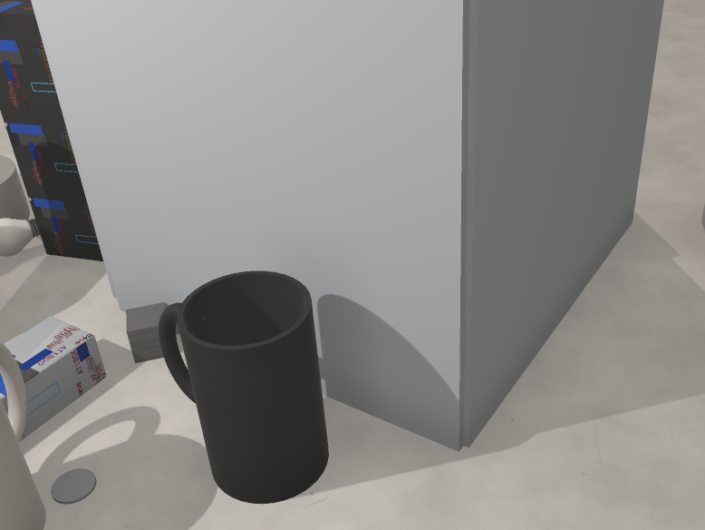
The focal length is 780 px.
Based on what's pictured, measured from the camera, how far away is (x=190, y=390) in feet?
1.533

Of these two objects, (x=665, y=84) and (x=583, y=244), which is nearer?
(x=583, y=244)

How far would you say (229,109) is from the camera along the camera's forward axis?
0.426 m

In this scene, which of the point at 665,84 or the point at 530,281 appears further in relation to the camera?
the point at 665,84

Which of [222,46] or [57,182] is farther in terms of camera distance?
[57,182]

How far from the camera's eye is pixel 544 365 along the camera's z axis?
514 millimetres

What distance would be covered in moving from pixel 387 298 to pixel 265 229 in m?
0.085

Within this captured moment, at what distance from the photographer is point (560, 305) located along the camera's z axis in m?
0.541

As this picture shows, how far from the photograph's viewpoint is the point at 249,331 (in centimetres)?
45.0

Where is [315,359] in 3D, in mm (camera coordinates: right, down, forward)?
(-19, 50, 415)

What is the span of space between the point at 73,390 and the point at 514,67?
342mm

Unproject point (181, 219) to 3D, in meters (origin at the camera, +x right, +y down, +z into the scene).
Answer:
(-0.109, -0.029, 0.499)

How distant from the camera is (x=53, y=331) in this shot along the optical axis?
1.703 feet

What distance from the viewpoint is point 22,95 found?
1.951ft

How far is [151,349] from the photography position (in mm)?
542

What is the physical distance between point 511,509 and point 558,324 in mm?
170

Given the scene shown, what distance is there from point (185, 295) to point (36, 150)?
19.2 cm
